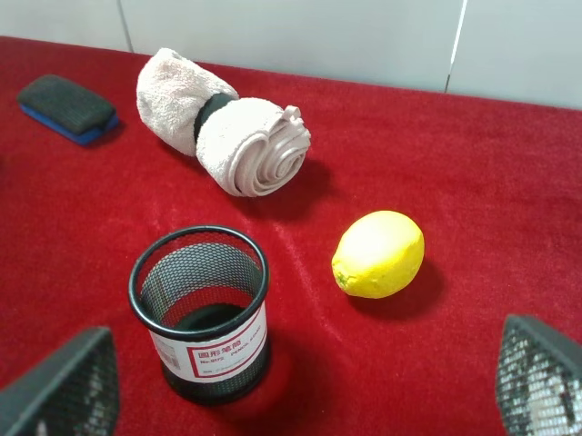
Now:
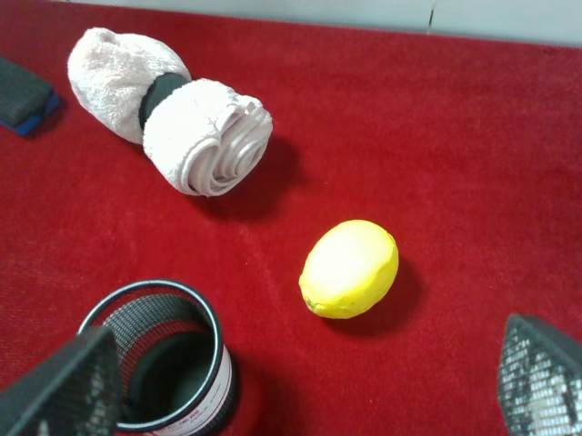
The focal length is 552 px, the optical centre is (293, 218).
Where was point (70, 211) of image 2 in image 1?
[120, 204]
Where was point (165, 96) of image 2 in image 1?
[220, 107]
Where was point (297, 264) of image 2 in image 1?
[327, 258]
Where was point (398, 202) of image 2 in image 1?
[421, 214]
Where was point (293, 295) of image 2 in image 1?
[322, 282]
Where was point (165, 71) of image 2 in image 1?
[221, 91]
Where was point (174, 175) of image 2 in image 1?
[223, 168]
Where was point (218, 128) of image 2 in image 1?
[267, 129]
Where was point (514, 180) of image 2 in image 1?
[526, 203]
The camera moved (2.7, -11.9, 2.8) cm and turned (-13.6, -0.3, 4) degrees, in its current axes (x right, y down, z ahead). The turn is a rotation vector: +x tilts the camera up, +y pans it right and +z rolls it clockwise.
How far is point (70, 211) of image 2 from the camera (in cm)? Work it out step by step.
In image 1: (120, 204)
Lens distortion: small
Corrected for the turn = (120, 204) rotated by (13.6, 0.3, -4) degrees = (112, 82)
Disparity in y = 82 - 211 = -129 px
Pixels from centre = 82 - 218 = -136 px
Depth = (focal length × move down - pixels from centre × move ahead) / disparity = (552 × (-11.9) - (-136) × 2.8) / (-129) = (-6568.8 - (-380.8)) / (-129) = -6188 / (-129) = 48.0 cm
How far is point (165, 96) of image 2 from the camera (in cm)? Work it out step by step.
In image 1: (220, 107)
Lens distortion: small
Corrected for the turn = (220, 107) rotated by (13.6, 0.3, -4) degrees = (204, -33)
Disparity in y = -33 - 96 = -129 px
Pixels from centre = -33 - 218 = -251 px
Depth = (focal length × move down - pixels from centre × move ahead) / disparity = (552 × (-11.9) - (-251) × 2.8) / (-129) = (-6568.8 - (-702.8)) / (-129) = -5866 / (-129) = 45.5 cm
